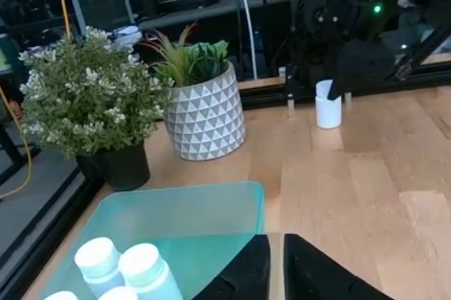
Before I do anything, I need to know how wide the triangle-patterned pot seen at (x=204, y=120) is.
1: 26.4 cm 2: 12.2 cm
2: 12.2 cm
What would you say the width of the green leafy plant seen at (x=95, y=104) is?
1: 17.8 cm 2: 9.7 cm
1: 17.8 cm
Checking: how far is the bottle seen at (x=97, y=255) from my camera right now?
1: 52.6 cm 2: 90.3 cm 3: 155.2 cm 4: 30.6 cm
4: 30.6 cm
If I'm looking through this camera, how far away is the triangle-patterned pot seen at (x=204, y=120)?
1: 20.2 cm 2: 51.1 cm 3: 32.1 cm 4: 81.1 cm
2: 51.1 cm
What's the camera depth reading for the green leafy plant seen at (x=95, y=104)?
1: 22.4 cm 2: 40.5 cm 3: 73.3 cm 4: 132.6 cm
2: 40.5 cm
